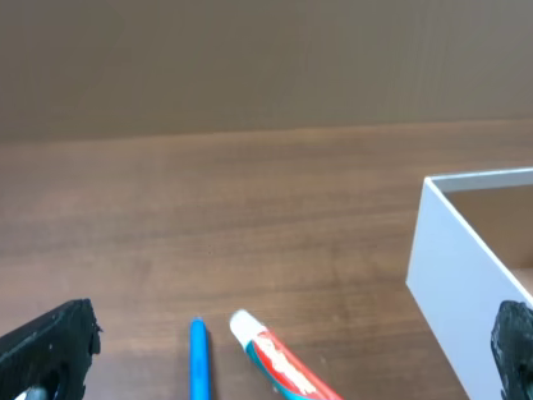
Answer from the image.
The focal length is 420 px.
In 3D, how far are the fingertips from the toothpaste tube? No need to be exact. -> 180 mm.
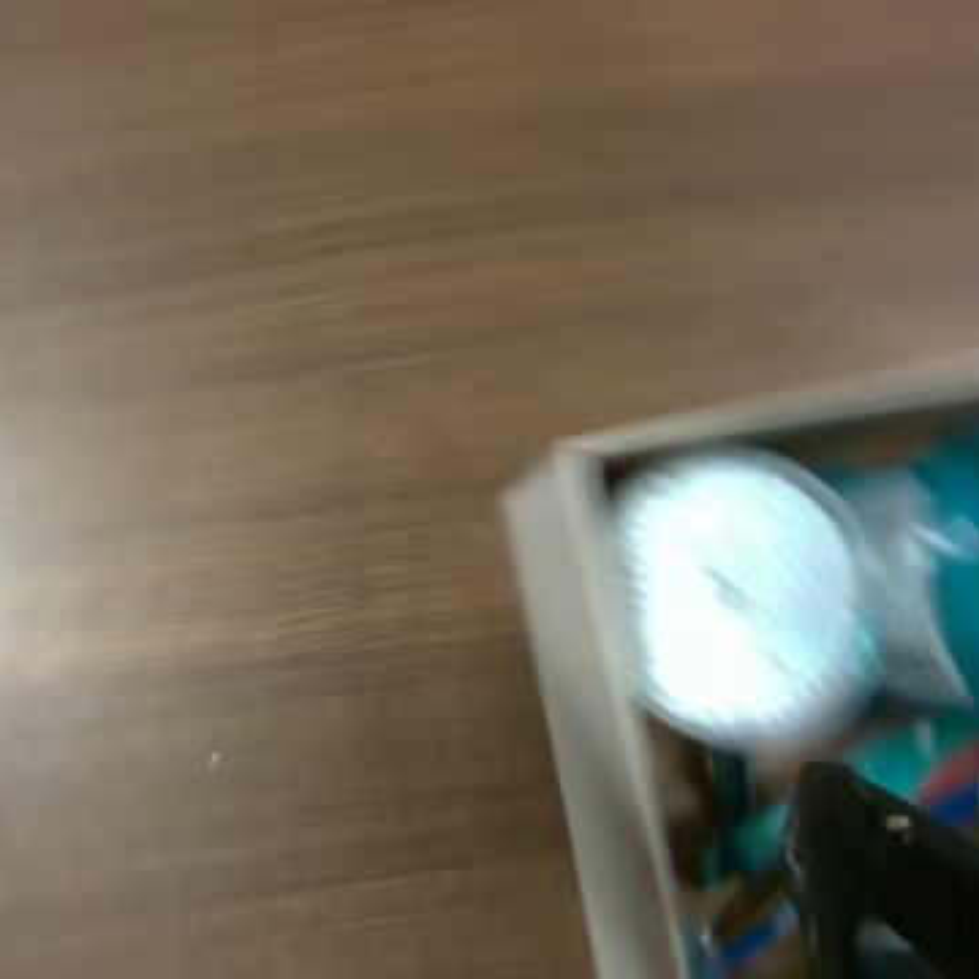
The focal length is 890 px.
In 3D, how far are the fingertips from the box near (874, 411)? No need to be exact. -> 205 mm.
